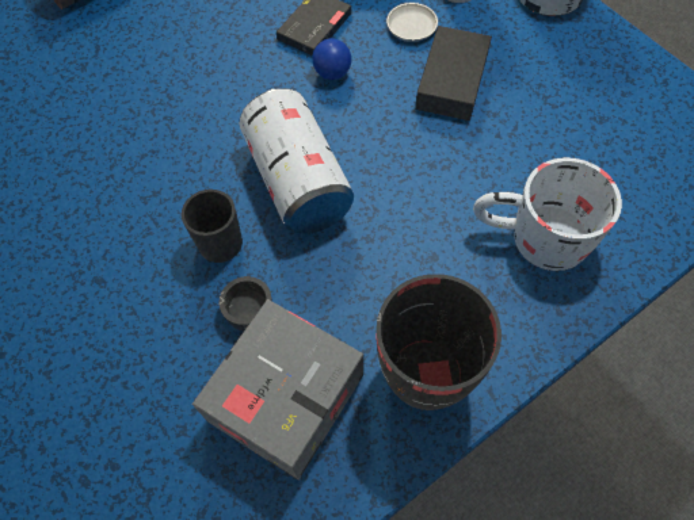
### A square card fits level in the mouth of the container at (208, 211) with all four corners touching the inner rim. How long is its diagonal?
40 mm.

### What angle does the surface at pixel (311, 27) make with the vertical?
90 deg.

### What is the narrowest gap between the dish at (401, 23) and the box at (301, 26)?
41 mm.

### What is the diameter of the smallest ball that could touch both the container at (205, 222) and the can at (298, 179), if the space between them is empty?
34 mm.

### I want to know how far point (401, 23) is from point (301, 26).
108 mm.

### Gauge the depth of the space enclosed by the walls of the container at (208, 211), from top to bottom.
46 mm.

